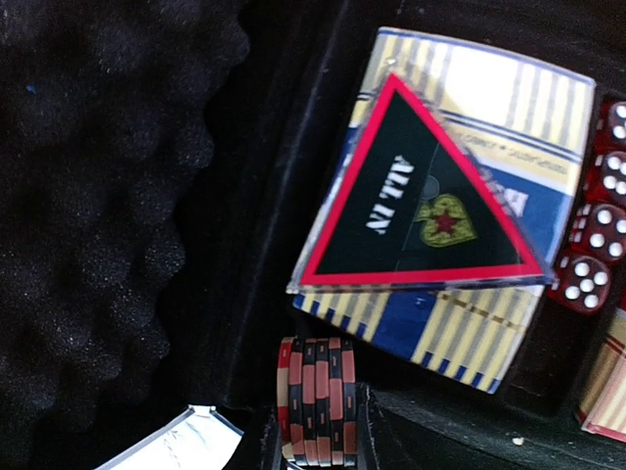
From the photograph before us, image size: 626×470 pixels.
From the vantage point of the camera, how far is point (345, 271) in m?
0.09

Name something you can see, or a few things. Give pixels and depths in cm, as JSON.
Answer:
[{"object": "yellow-and-blue card pack", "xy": [460, 323], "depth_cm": 7.9}]

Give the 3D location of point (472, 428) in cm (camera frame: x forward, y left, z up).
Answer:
(9.5, -5.6, -6.9)

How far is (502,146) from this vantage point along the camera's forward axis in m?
0.07

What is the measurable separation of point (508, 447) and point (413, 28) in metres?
0.16

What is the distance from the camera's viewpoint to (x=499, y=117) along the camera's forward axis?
74 mm

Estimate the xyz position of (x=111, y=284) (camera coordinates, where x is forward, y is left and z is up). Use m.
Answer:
(0.080, 0.056, -0.014)

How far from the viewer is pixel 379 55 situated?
0.289 feet

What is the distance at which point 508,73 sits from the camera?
0.07m

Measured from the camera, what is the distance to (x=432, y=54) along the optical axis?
0.265 ft

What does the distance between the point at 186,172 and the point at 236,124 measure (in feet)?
0.07

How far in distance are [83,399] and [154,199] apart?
0.07 metres

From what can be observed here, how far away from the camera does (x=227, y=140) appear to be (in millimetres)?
96

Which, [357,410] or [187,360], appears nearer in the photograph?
[357,410]

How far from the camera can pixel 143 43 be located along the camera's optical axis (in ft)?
0.20

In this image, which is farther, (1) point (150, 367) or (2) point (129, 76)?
(1) point (150, 367)

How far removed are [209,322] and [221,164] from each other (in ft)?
0.16
